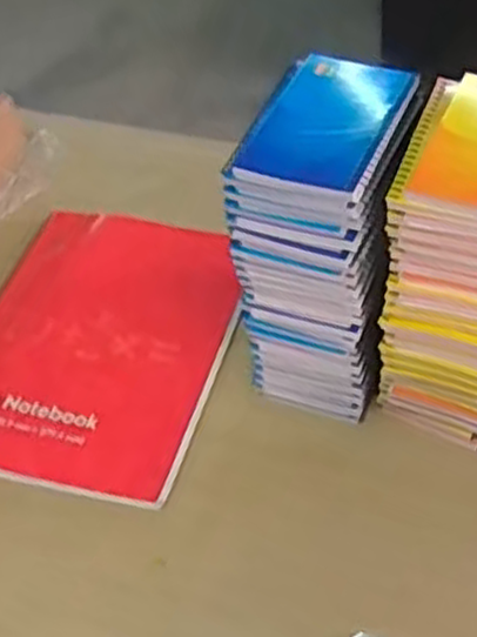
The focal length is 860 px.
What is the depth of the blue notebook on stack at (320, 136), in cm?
56.3
